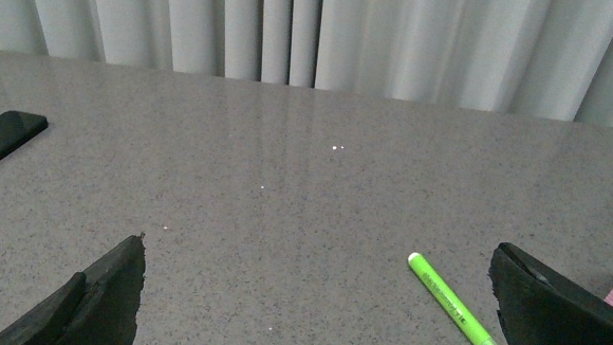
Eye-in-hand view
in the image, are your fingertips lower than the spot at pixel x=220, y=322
no
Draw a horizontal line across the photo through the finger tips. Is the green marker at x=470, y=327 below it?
yes
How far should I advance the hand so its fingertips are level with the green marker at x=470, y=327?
14.7 centimeters
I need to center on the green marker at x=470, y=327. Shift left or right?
right
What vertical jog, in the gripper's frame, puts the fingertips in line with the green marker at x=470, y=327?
down 21.6 centimeters
